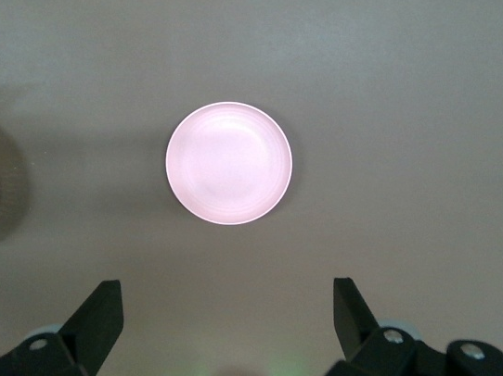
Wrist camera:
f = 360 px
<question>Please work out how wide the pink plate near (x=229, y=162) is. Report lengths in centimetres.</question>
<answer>Approx. 19.6 centimetres</answer>
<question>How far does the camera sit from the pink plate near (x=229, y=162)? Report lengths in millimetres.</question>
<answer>Approx. 575 millimetres</answer>
